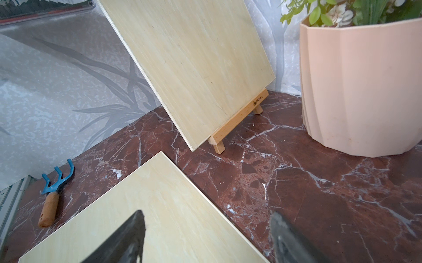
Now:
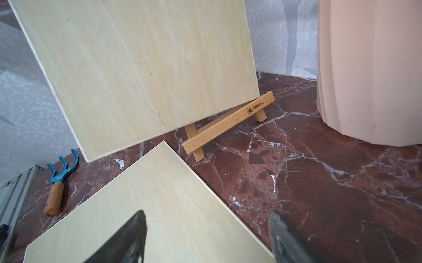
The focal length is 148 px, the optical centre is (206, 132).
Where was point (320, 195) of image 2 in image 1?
[306, 201]
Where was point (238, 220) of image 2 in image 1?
[232, 226]
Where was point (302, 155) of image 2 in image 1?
[290, 165]
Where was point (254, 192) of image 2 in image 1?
[247, 199]
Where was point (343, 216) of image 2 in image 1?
[325, 220]
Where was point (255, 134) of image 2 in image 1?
[248, 145]
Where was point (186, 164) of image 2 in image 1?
[183, 174]
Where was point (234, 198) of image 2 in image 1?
[228, 206]
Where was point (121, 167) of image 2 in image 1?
[119, 177]
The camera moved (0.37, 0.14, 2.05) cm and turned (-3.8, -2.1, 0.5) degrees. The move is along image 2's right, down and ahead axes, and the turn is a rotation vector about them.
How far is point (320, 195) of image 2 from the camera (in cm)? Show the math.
Same point in image 1: (306, 201)
Lens distortion: small, but non-square pixels can throw off triangulation
Estimated depth ≈ 19.3 cm
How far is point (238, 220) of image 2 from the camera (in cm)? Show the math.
Same point in image 1: (232, 226)
Lens distortion: small, but non-square pixels can throw off triangulation
Estimated depth ≈ 19.8 cm
